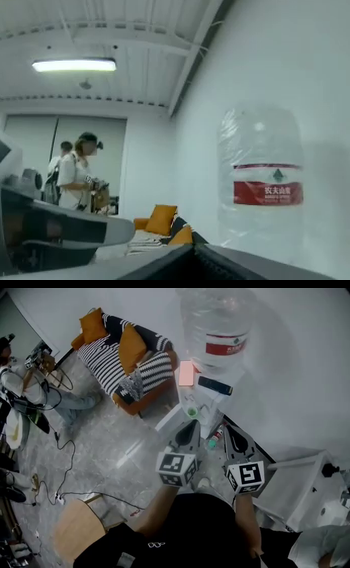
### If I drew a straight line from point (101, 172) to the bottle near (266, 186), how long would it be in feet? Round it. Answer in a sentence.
The real-world distance between point (101, 172) and the bottle near (266, 186) is approximately 11 feet.

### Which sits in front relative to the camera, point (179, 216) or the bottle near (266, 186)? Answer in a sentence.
Looking at point (179, 216) and the bottle near (266, 186), the camera sits closer to the bottle near (266, 186).

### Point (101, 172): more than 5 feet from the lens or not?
yes

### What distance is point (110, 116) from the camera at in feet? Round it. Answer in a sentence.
From where the picture was taken, point (110, 116) is about 11 feet away.

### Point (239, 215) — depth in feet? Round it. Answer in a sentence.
Relative to the camera, point (239, 215) sits at a depth of 1 foot.

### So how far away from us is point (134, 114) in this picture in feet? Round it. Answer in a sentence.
Relative to the camera, point (134, 114) sits at a depth of 11 feet.

